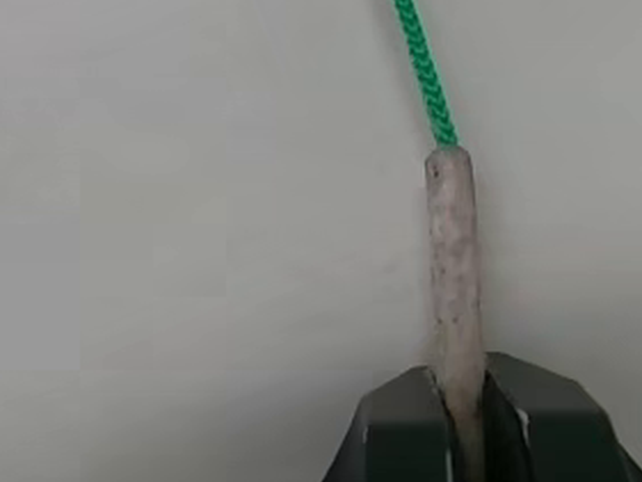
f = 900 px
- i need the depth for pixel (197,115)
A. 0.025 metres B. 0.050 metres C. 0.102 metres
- C.
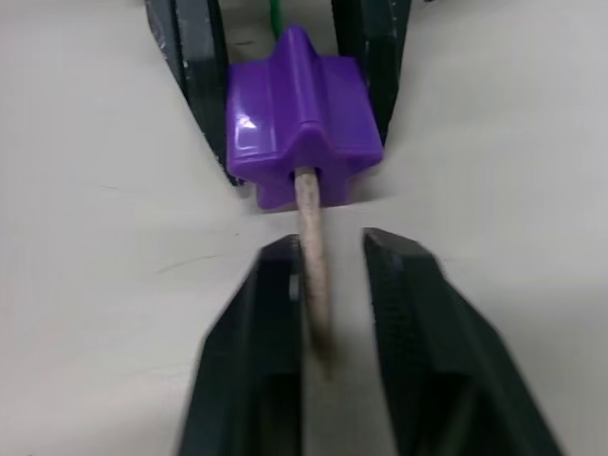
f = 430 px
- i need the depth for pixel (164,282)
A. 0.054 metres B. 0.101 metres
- B.
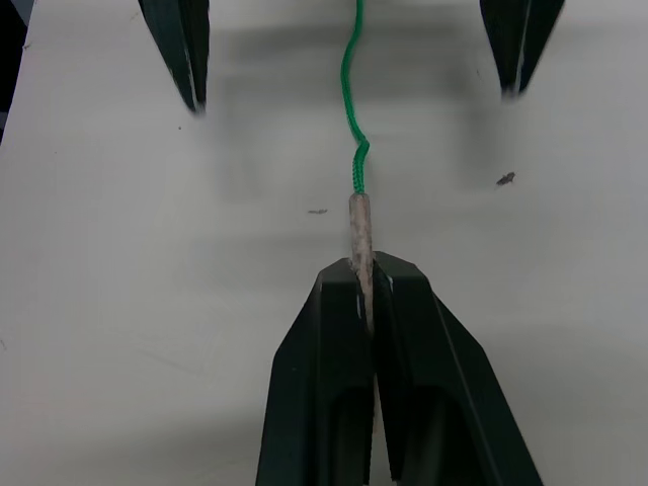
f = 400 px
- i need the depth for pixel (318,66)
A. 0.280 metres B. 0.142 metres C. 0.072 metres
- B.
